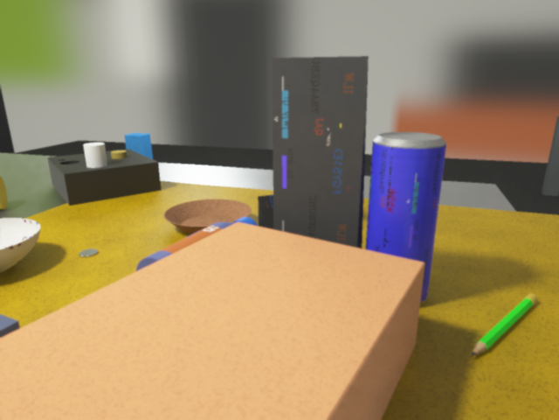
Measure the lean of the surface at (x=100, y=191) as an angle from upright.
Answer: approximately 0 deg
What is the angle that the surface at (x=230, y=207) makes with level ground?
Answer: approximately 43 deg
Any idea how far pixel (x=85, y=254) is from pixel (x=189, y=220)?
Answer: approximately 13cm
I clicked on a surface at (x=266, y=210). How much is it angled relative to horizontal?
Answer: approximately 52 deg
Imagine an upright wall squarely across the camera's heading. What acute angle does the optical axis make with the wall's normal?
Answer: approximately 18 deg
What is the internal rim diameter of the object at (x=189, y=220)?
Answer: approximately 10cm
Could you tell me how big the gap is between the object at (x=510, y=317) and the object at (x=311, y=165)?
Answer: approximately 10cm
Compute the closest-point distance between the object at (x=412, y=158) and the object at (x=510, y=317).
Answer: approximately 5cm
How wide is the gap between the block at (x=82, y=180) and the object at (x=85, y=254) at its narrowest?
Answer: approximately 19cm
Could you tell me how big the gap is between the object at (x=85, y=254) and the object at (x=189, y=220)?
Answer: approximately 8cm
